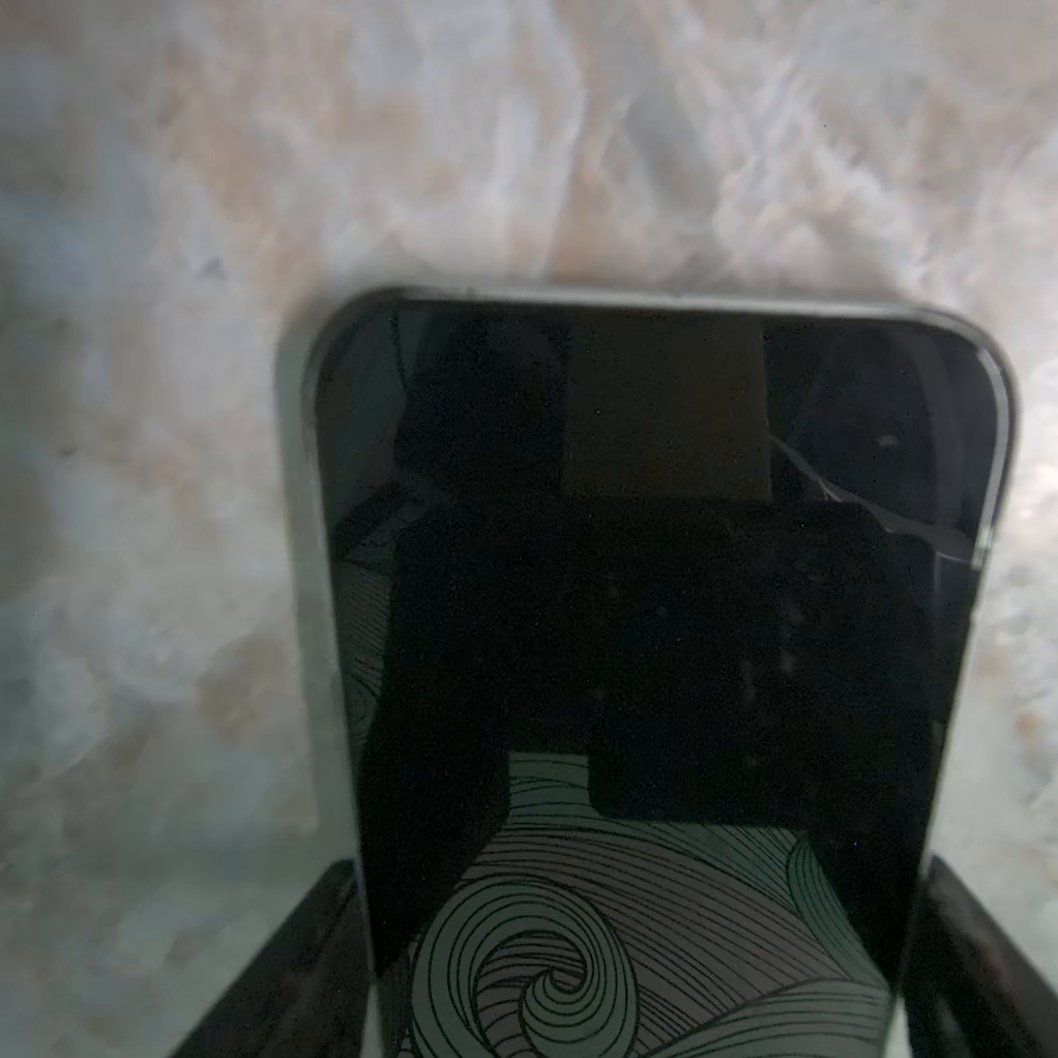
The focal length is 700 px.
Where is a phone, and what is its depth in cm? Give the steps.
Pixel: (629, 801)
Edge pixels: (342, 691), (956, 693)
Size in pixels = sqrt((956 - 342)^2 + (693 - 691)^2) = 614 px
Actual size: about 7.2 cm
Distance = focal length * actual size / size in pixels = 700 * 7.2 / 614 = 8.2 cm
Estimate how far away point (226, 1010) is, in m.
0.068
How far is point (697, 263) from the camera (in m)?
0.072
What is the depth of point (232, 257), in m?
0.072
